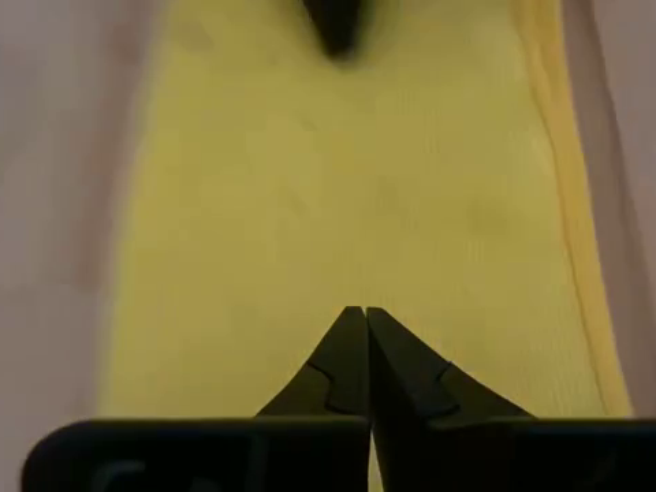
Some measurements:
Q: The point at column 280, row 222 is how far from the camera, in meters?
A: 0.155 m
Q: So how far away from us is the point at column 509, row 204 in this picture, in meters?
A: 0.145 m
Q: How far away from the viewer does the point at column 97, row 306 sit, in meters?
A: 0.155 m
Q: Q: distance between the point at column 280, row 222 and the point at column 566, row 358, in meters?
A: 0.099 m
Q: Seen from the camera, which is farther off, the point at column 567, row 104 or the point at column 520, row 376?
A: the point at column 567, row 104
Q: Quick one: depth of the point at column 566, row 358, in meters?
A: 0.128 m
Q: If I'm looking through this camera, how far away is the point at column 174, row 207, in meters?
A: 0.163 m
